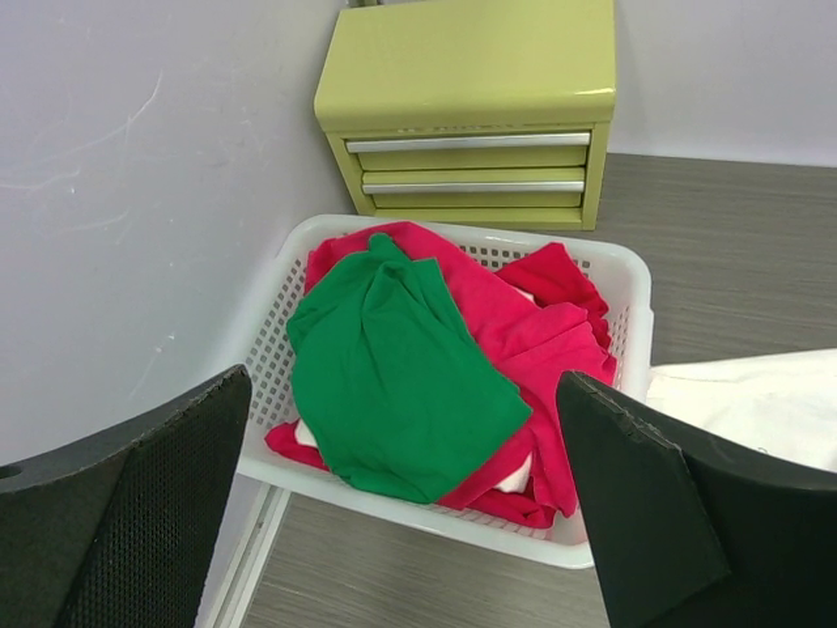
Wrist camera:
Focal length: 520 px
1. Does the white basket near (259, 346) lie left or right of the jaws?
From what I can see, left.
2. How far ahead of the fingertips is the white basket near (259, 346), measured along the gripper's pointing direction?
Approximately 20.6 centimetres.
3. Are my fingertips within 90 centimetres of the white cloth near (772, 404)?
yep
